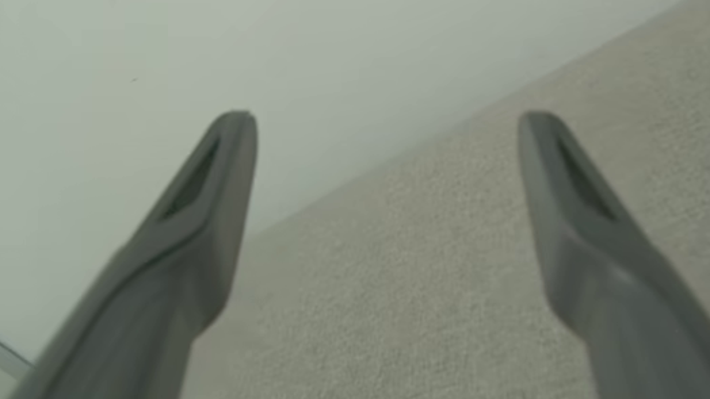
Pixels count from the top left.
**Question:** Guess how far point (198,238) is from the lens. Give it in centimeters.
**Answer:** 8.4 centimeters.

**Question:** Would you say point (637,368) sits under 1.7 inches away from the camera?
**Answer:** No.

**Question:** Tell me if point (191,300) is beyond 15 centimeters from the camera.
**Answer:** No.

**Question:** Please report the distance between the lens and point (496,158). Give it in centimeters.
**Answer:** 40.7 centimeters.

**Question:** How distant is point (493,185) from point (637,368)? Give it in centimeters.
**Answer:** 32.1 centimeters.

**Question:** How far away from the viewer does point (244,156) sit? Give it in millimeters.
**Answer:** 100 millimeters.

